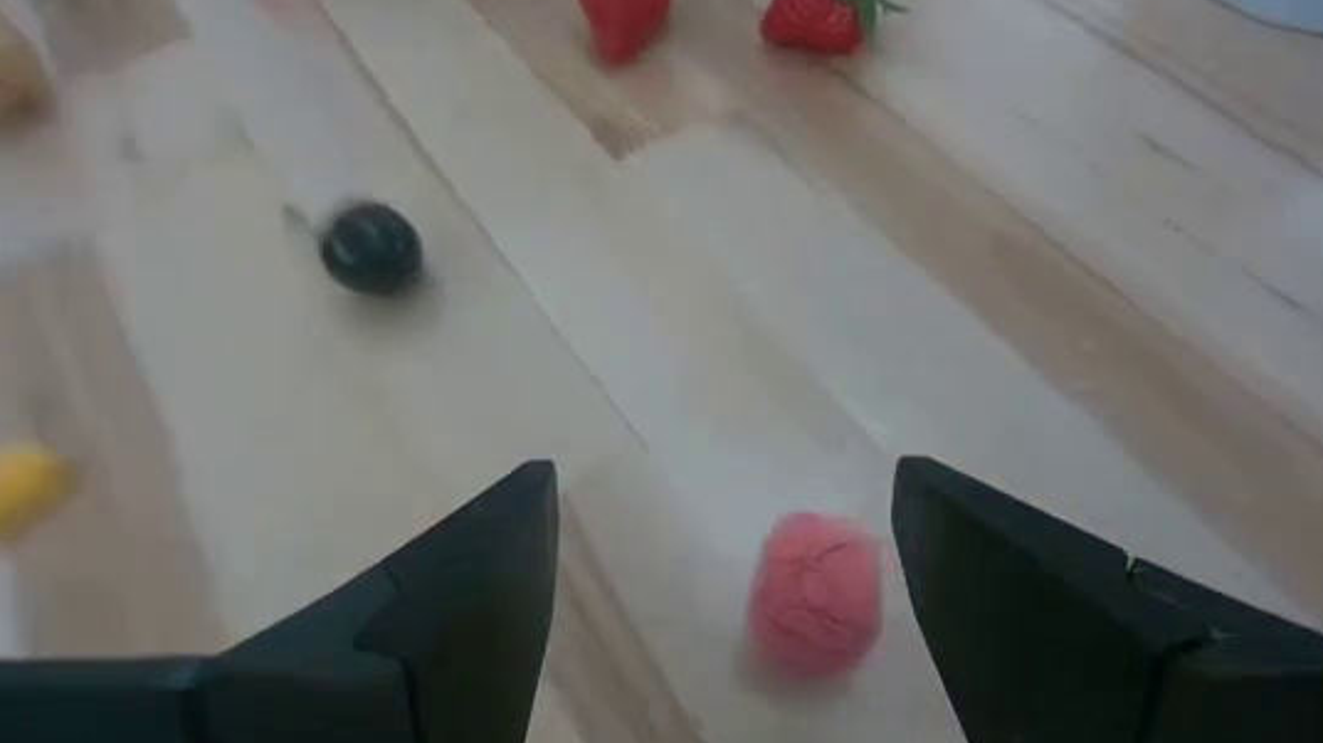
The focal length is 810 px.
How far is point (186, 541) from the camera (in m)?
0.18
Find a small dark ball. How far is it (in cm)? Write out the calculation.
Pixel: (371, 255)
Edge pixels: (322, 249), (420, 249)
Size in pixels = 420 - 322 = 98 px
Real size ~ 2.4 cm
Distance from the camera = focal length * real size / size in pixels = 810 * 2.4 / 98 = 19.8 cm
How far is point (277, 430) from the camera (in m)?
0.20
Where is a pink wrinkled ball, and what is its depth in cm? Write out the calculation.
Pixel: (815, 581)
Edge pixels: (814, 514), (814, 677)
Size in pixels = 677 - 514 = 163 px
Real size ~ 2.9 cm
Distance from the camera = focal length * real size / size in pixels = 810 * 2.9 / 163 = 14.4 cm
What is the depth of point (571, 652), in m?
0.16
